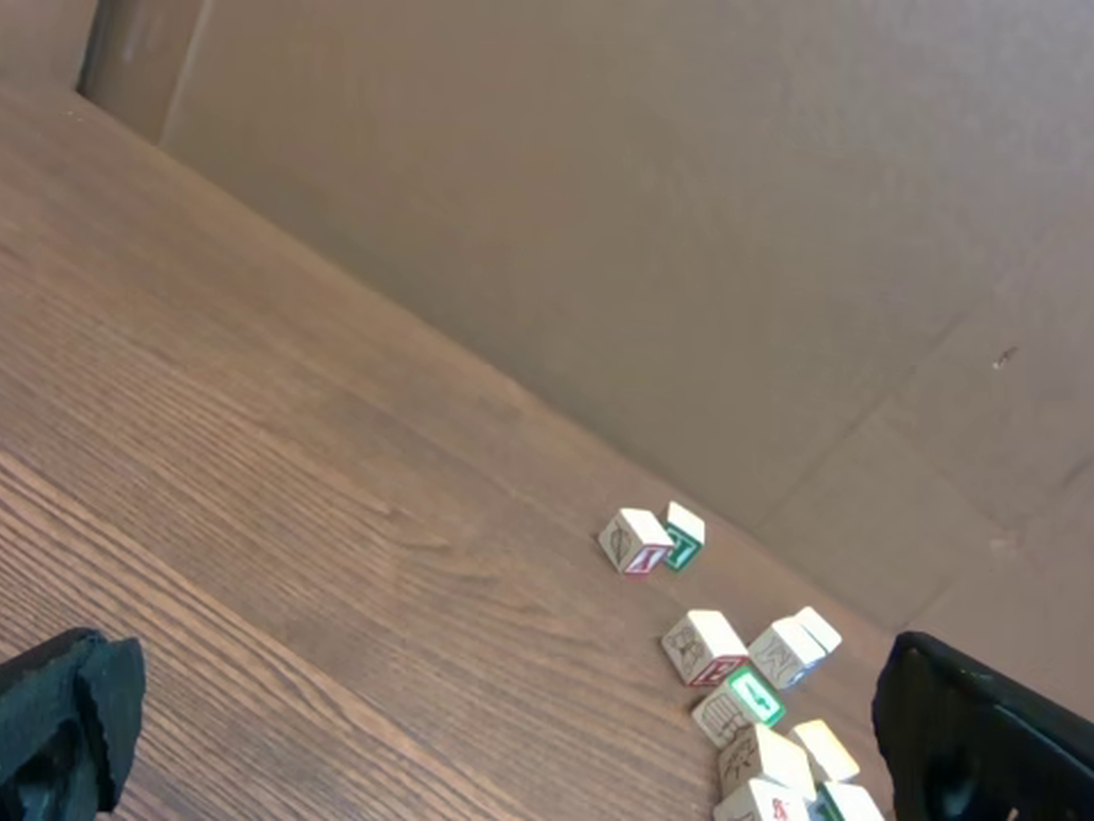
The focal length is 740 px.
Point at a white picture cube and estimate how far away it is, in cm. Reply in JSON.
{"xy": [764, 756], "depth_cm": 34.7}
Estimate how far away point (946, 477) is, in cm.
57.3
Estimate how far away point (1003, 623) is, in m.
0.60
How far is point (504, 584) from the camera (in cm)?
40.4
